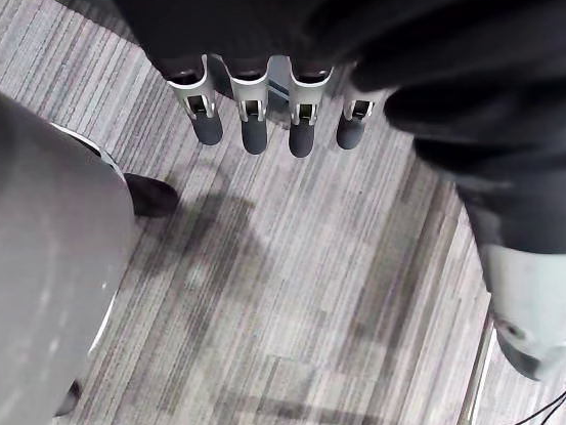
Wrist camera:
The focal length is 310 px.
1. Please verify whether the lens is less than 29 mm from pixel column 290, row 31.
no
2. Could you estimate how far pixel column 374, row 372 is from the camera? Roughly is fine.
708 mm
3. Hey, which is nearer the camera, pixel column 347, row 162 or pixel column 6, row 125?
pixel column 6, row 125
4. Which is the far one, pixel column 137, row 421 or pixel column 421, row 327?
pixel column 421, row 327
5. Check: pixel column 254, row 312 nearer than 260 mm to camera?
no
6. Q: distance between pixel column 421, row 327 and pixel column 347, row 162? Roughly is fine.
445 mm
